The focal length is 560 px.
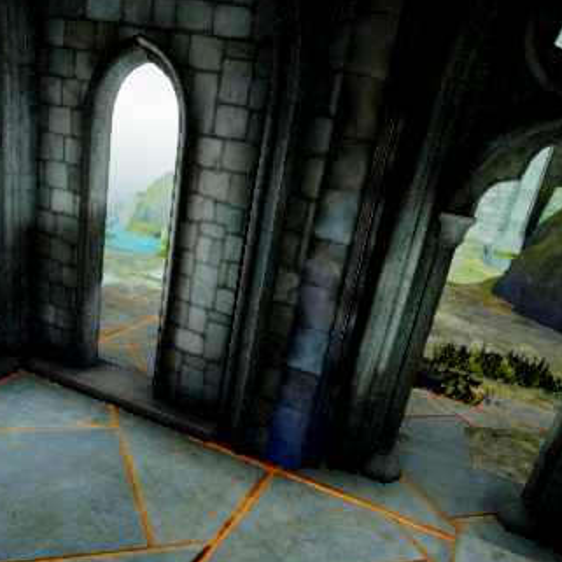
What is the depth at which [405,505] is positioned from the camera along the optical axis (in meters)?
4.35

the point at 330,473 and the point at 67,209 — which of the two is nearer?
the point at 330,473

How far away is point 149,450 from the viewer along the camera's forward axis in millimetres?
4386

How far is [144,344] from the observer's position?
6555 mm

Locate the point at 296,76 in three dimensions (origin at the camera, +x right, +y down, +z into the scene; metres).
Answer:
(0.08, -1.32, 3.99)

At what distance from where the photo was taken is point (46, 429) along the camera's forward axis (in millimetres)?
4388

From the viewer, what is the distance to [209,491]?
4023mm

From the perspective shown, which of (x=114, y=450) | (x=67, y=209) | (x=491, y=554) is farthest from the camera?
(x=67, y=209)

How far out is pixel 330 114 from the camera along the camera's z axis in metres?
3.94

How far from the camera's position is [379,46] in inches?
150

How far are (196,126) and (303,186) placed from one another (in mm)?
1004

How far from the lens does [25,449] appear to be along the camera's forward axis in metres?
4.07

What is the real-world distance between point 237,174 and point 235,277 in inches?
30.6

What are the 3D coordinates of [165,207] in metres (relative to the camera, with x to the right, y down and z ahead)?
(-10.72, -6.44, 51.95)

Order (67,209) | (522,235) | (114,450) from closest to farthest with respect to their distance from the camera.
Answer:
(114,450) < (67,209) < (522,235)

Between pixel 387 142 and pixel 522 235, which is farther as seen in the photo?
pixel 522 235

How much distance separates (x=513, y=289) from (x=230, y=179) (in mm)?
11758

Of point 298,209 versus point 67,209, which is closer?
point 298,209

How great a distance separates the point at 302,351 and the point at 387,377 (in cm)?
76

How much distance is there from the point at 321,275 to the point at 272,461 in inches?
64.6

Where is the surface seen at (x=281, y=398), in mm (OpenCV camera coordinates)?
(-11, 958, 4457)

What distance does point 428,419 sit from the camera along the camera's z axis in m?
6.00

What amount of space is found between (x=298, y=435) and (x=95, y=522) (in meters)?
1.74
